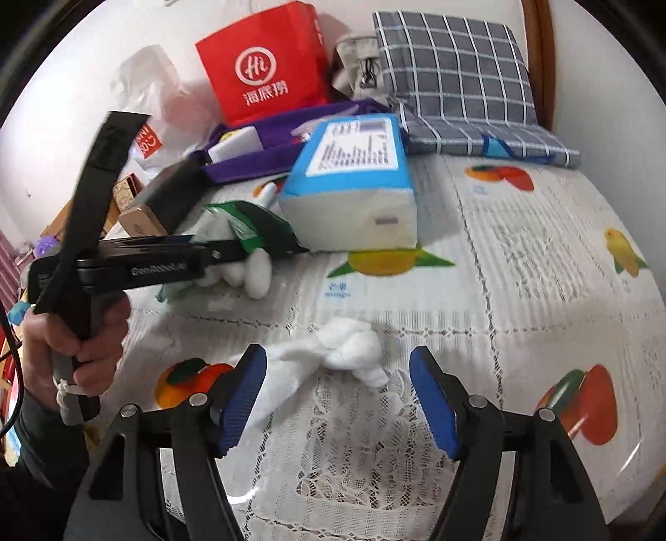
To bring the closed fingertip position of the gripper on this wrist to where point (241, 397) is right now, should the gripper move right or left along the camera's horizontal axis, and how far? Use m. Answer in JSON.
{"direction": "left", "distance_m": 0.035}

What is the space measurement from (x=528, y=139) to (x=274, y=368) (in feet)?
1.247

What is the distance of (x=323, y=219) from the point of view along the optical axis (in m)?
0.171

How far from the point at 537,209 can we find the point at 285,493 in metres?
0.295

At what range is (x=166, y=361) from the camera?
16.3 cm

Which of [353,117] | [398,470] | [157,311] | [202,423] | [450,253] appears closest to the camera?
[202,423]

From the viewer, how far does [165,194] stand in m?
0.262

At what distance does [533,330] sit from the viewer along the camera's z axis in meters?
0.121

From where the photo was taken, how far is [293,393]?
0.439 feet

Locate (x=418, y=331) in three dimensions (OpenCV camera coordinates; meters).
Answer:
(0.046, 0.028, 0.141)

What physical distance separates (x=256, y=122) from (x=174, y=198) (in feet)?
0.892

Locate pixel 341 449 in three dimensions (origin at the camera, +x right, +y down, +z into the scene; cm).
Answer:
(0.1, 8.3, 10.9)

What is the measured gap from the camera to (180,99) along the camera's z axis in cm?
36.0

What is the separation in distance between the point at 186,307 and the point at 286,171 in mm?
210

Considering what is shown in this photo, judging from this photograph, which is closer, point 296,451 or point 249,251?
point 296,451

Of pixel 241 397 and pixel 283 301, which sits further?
pixel 283 301

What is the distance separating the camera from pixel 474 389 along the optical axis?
112mm

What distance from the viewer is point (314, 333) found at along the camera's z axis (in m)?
0.141

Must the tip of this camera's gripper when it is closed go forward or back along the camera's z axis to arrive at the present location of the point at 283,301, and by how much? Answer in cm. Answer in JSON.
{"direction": "forward", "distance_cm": 4.6}

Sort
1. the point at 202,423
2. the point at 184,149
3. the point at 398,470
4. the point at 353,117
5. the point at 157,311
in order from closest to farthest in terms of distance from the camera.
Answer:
the point at 202,423 → the point at 398,470 → the point at 157,311 → the point at 353,117 → the point at 184,149

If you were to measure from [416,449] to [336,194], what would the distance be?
0.492ft

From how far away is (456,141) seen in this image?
24.2cm

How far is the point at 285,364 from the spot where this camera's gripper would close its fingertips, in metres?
0.032

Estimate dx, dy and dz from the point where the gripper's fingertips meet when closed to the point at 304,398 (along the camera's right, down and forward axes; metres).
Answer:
(-0.019, 0.027, 0.001)

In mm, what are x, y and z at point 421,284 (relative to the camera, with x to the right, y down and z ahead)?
(54, 1, 161)

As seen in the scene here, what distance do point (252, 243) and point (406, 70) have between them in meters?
0.351
